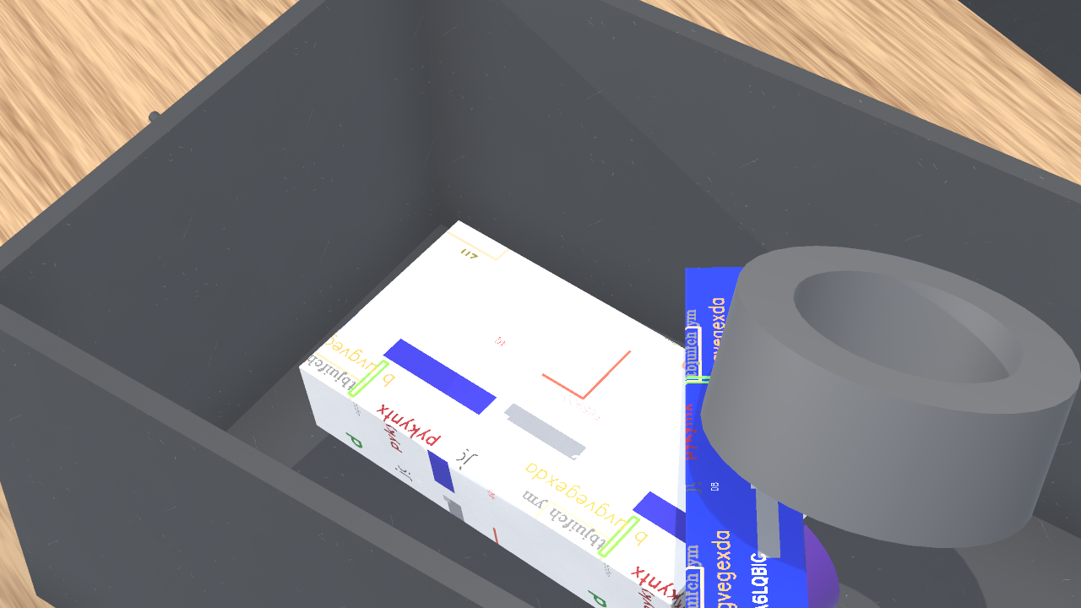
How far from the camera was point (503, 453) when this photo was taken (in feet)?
2.50

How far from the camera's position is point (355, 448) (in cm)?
81.4

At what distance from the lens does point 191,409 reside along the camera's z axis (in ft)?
2.87

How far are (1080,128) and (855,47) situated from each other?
117 mm

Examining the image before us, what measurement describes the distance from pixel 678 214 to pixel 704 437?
0.16 metres

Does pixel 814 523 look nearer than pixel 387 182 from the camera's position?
Yes

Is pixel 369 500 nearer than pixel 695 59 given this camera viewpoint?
No

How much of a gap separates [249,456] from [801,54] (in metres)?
0.48

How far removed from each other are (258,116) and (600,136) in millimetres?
141

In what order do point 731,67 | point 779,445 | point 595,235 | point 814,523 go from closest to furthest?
point 779,445 < point 731,67 < point 814,523 < point 595,235

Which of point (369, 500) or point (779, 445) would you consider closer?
point (779, 445)

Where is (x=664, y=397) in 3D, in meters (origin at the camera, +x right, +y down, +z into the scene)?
(0.044, 0.033, 0.770)

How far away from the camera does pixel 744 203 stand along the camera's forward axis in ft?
2.80

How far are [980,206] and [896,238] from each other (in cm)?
4.5

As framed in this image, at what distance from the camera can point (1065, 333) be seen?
0.79m

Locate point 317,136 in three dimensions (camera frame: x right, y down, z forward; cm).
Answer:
(-8.9, -6.7, 87.0)

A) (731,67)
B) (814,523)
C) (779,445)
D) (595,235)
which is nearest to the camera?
(779,445)

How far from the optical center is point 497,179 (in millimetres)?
940

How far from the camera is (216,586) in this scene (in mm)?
744

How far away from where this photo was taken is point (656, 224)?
895 millimetres

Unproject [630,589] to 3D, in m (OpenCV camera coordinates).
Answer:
(0.030, 0.095, 0.728)

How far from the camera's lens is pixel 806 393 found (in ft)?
2.17

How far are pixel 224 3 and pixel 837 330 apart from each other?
18.66 inches
